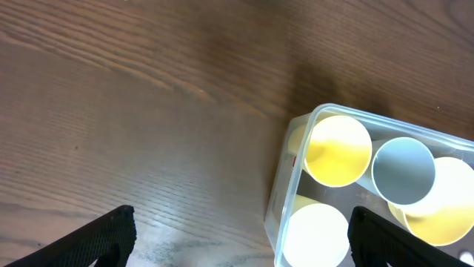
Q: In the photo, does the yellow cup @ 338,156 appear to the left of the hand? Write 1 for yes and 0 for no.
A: 0
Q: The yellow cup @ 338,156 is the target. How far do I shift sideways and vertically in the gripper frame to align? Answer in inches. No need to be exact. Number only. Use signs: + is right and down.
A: +5, +3
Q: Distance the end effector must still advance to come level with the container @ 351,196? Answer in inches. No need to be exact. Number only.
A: 8
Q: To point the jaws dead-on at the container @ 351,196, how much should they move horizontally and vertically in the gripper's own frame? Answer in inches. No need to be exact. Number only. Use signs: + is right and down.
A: +7, +6
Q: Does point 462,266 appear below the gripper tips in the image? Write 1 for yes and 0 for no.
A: 1
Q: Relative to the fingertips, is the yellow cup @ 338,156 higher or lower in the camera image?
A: higher
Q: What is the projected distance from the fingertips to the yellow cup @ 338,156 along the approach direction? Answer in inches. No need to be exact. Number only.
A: 7
